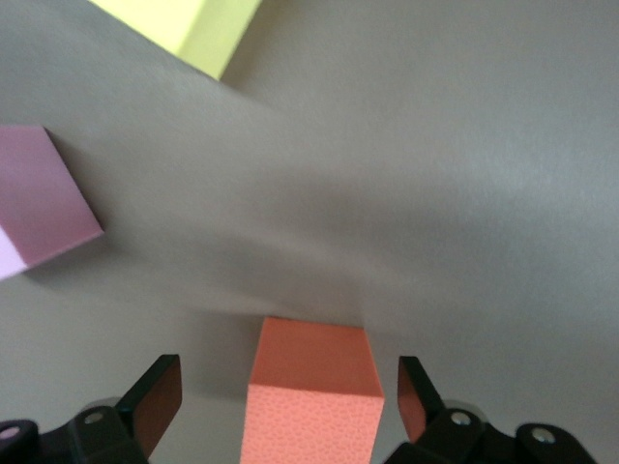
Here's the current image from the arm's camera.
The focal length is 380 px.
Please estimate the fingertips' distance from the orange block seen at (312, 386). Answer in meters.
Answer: about 0.012 meters
